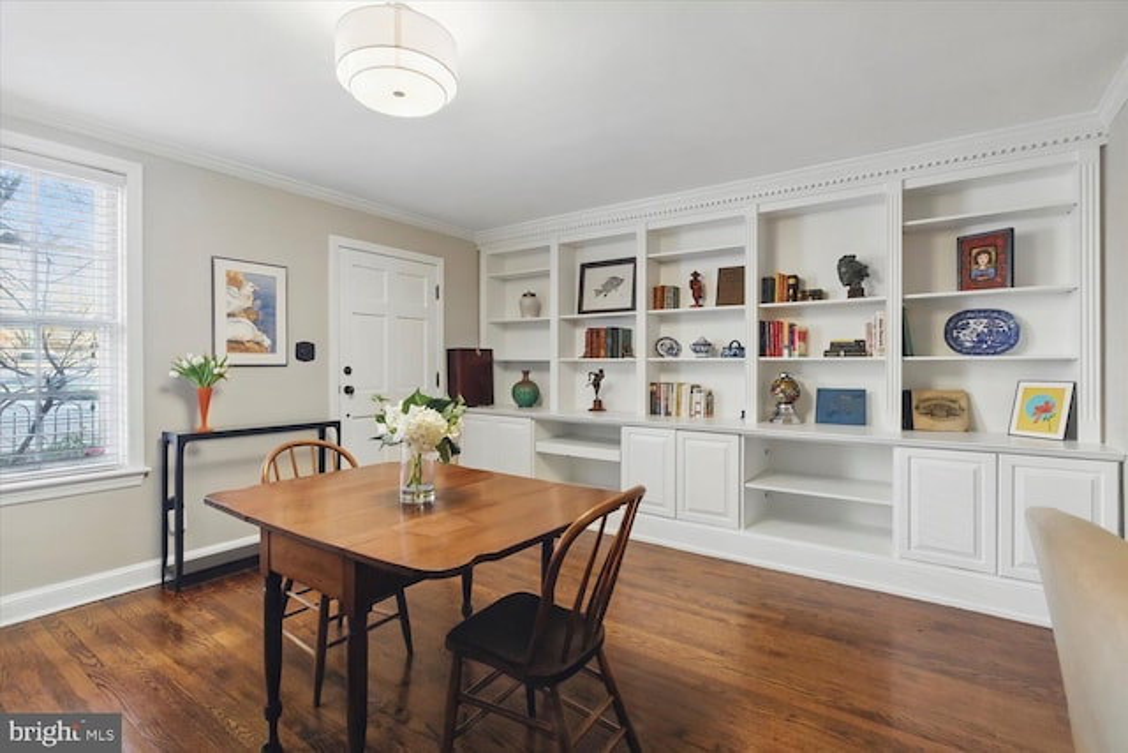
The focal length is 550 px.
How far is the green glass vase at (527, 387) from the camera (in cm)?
477.0
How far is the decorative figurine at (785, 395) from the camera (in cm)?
360.7
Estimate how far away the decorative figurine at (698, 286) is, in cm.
401.6
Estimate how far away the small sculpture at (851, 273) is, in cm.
338.9
